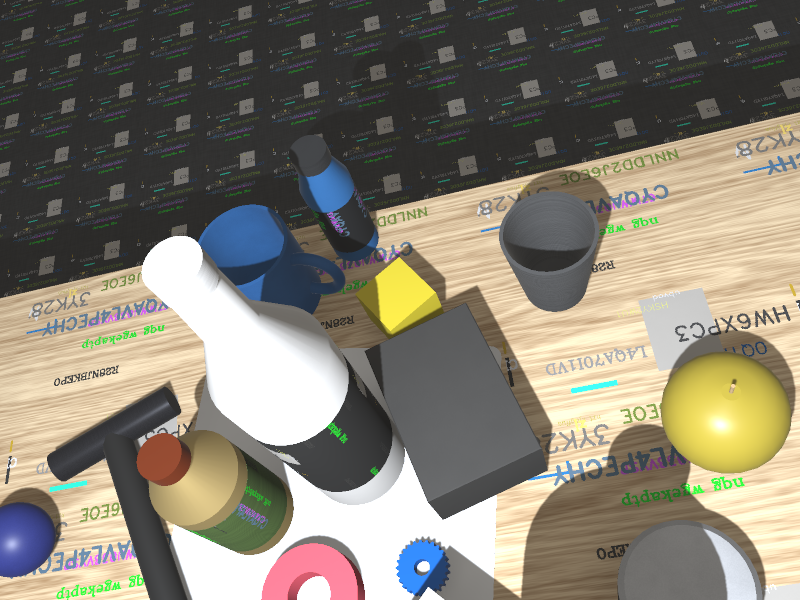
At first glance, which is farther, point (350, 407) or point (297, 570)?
point (297, 570)

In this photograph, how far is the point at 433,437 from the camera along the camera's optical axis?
1.805 ft

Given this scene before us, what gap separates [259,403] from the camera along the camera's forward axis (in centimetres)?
42.9

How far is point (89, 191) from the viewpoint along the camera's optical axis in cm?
210.0

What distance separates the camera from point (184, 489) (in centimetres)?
49.7

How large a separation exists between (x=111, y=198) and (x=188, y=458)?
1.73 m

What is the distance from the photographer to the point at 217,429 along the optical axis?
657 mm

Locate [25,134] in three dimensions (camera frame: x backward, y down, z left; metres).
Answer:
(-2.268, -0.474, 1.073)

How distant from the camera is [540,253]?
0.65 metres

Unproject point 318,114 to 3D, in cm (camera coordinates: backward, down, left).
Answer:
(-203.3, -47.7, 20.9)

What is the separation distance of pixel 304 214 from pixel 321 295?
1.23m

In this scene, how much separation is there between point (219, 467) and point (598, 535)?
0.26 m

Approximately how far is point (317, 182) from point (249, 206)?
0.07 m

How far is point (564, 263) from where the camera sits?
0.65 metres

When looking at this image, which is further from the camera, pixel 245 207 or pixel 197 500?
pixel 245 207

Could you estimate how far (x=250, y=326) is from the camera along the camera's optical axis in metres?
0.40

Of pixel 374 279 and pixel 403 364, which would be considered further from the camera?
pixel 374 279
